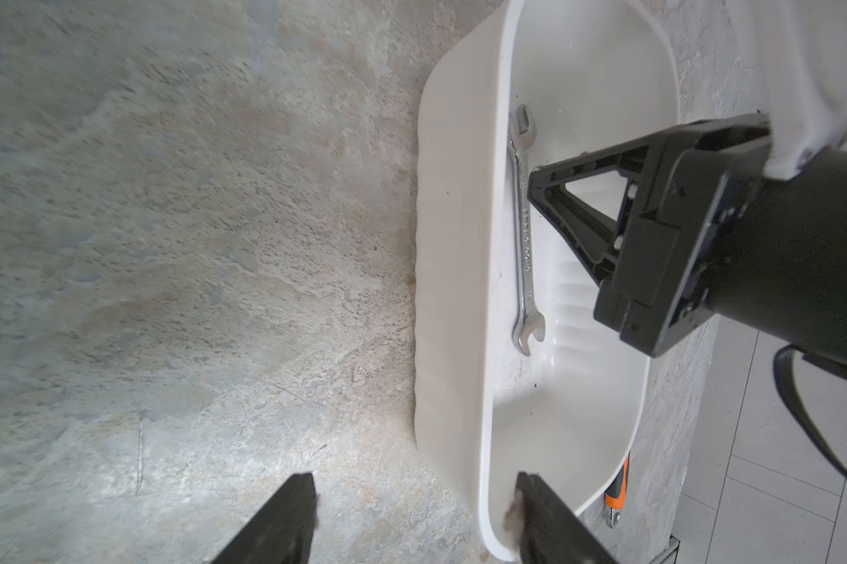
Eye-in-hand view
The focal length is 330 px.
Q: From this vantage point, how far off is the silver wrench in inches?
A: 7.7
